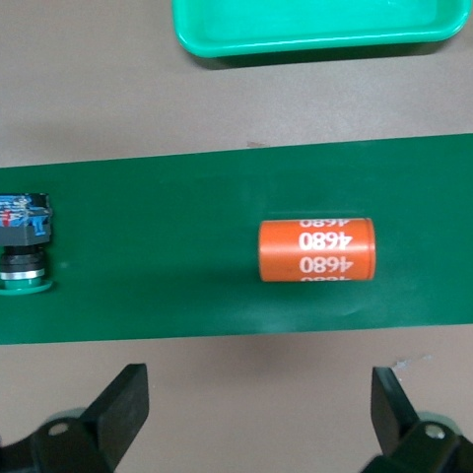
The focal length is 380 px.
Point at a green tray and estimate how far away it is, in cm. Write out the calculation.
Position in the image: (314, 26)
Edges: (174, 29), (459, 29)
Size in the image = 459 - 174 = 285 px
Real size: about 24.3 cm
Distance from the camera = focal length * real size / size in the image = 380 * 24.3 / 285 = 32.4 cm
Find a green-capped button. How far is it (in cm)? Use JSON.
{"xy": [15, 241], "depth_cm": 29.1}
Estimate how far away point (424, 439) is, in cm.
10.1
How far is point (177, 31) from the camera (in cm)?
32.9
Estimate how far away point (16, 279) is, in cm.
29.6
